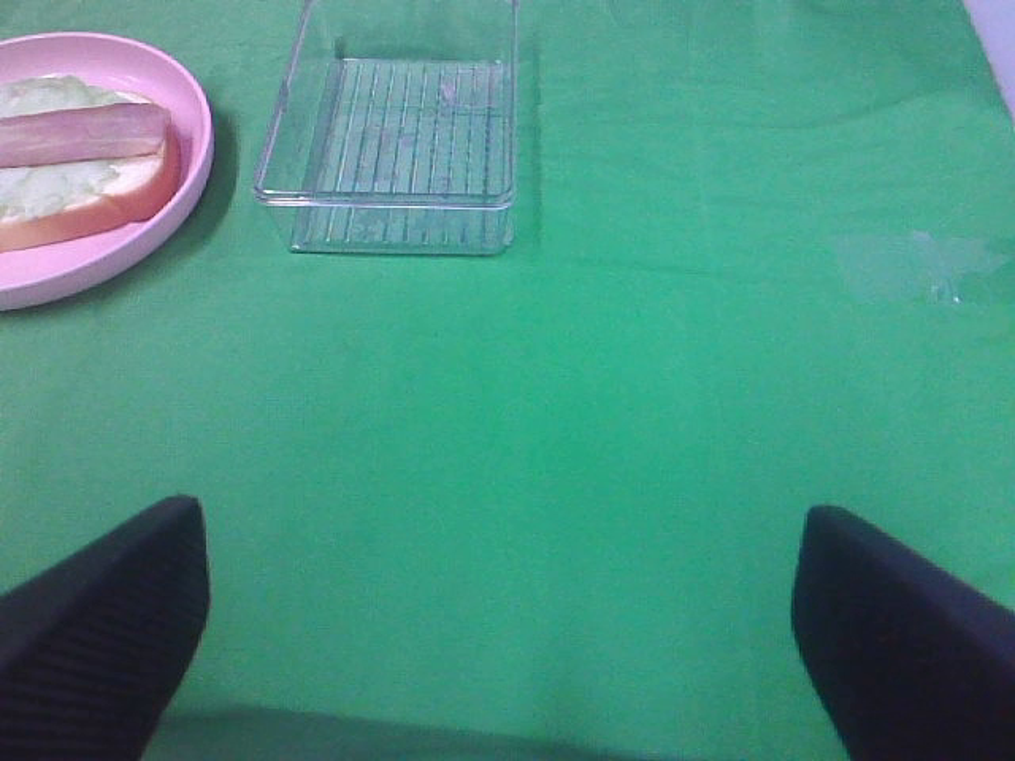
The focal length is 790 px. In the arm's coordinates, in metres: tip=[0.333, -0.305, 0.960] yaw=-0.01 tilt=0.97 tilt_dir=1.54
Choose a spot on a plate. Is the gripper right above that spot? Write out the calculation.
Plate: pixel (187, 183)
Going straight down, the gripper lands at: (480, 760)
Offset right in the picture ≈ -0.157 m
Offset up in the picture ≈ 0.271 m
Picture right, in the arm's axes = (cos(yaw), sin(yaw)) = (cos(-0.01), sin(-0.01)) = (1.000, -0.010)
Picture up, in the arm's axes = (-sin(yaw), cos(yaw)) = (0.010, 1.000)
Move = offset right × picture right + offset up × picture up = -0.157 × (1.000, -0.010) + 0.271 × (0.010, 1.000) = (-0.154, 0.273) m
New position = tip + move = (0.333, -0.305) + (-0.154, 0.273) = (0.179, -0.032) m
Distance to move = √((-0.154)² + 0.273²) = 0.313 m
Lined up (within 0.02 m)? 0.313 ≥ 0.02, so no
